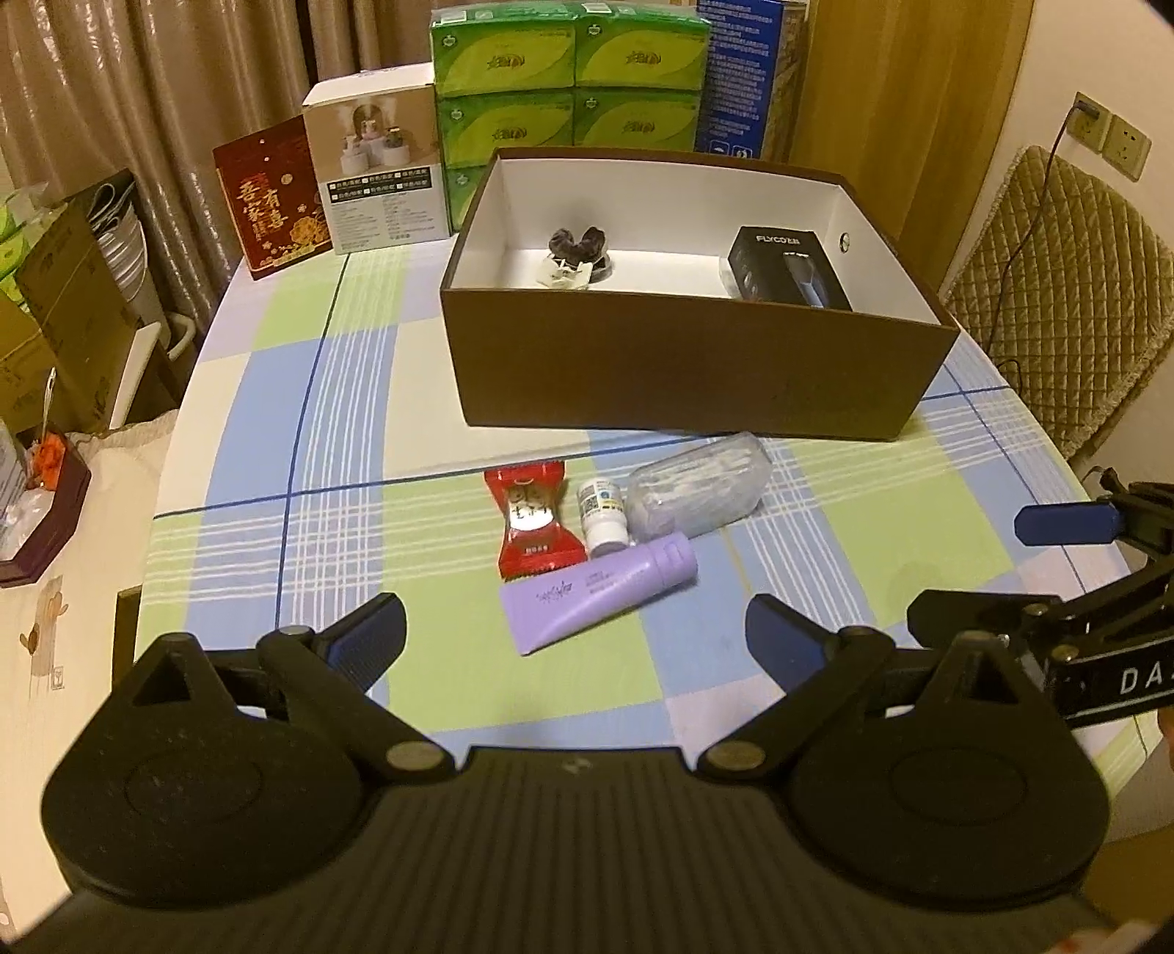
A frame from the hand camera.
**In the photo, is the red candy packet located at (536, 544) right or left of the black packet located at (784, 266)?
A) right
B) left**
B)

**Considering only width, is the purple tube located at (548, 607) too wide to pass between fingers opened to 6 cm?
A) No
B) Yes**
A)

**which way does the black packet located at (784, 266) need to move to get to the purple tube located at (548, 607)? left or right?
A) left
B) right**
A)

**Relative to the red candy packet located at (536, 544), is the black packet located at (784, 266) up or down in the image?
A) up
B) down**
A)

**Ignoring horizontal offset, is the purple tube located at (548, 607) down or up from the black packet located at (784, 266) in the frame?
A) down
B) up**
A)

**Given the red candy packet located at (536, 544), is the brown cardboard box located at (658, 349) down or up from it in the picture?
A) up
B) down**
A)

